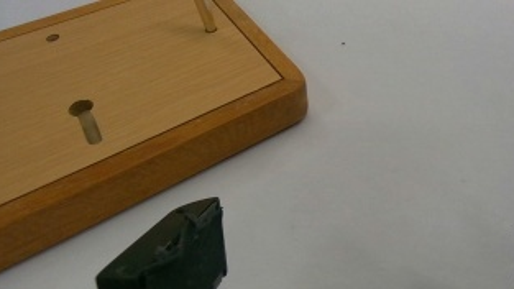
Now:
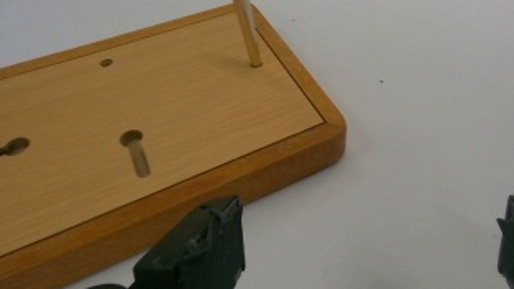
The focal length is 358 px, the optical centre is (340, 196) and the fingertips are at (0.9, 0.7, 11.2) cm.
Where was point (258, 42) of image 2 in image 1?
[212, 9]
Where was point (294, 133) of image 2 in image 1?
[252, 91]
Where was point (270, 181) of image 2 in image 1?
[230, 142]
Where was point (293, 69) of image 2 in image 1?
[248, 32]
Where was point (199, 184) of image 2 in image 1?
[154, 146]
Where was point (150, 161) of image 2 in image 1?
[101, 128]
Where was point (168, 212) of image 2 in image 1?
[122, 176]
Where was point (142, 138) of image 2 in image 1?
[92, 107]
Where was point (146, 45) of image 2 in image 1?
[96, 18]
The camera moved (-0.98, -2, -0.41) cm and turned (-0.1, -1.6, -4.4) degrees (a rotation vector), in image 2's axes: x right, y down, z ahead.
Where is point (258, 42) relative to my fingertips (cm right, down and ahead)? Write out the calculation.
In image 1: (212, 9)
Lens distortion: small
Corrected for the turn = (212, 9) rotated by (0.1, 1.6, 4.4) degrees = (238, 1)
Parallax in y = 1 - 42 = -41 px
Pixels from centre = 1 - 196 = -195 px
Depth = (focal length * move down - pixels from centre * move ahead) / parallax = (358 * (-2) - (-195) * (-0.41)) / (-41) = (-716 - 79.95) / (-41) = -795.95 / (-41) = 19.4 cm
Right of the camera = (x - centre x) * depth / focal length = (258 - 340) * 19.4 / 358 = -4.4 cm
Down from the camera = (y - centre y) * depth / focal length = (42 - 196) * 19.4 / 358 = -8.3 cm
From the fingertips = (right, down, depth) - fingertips = (-4.4, -8.3, 19.4) - (0.9, 0.7, 11.2) = (-5.3, -9.0, 8.2) cm
If I closed now, would that point be between the fingertips? no
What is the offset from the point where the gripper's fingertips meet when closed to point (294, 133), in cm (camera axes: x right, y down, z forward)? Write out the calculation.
In image 1: (252, 91)
Lens distortion: small
Corrected for the turn = (252, 91) rotated by (0.1, 1.6, 4.4) degrees = (271, 85)
Parallax in y = 85 - 133 = -48 px
Pixels from centre = 85 - 196 = -111 px
Depth = (focal length * move down - pixels from centre * move ahead) / parallax = (358 * (-2) - (-111) * (-0.41)) / (-48) = (-716 - 45.51) / (-48) = -761.51 / (-48) = 15.9 cm
Right of the camera = (x - centre x) * depth / focal length = (294 - 340) * 15.9 / 358 = -2.0 cm
Down from the camera = (y - centre y) * depth / focal length = (133 - 196) * 15.9 / 358 = -2.8 cm
From the fingertips = (right, down, depth) - fingertips = (-2.0, -2.8, 15.9) - (0.9, 0.7, 11.2) = (-2.9, -3.5, 4.7) cm
If I closed now, would that point be between the fingertips? no
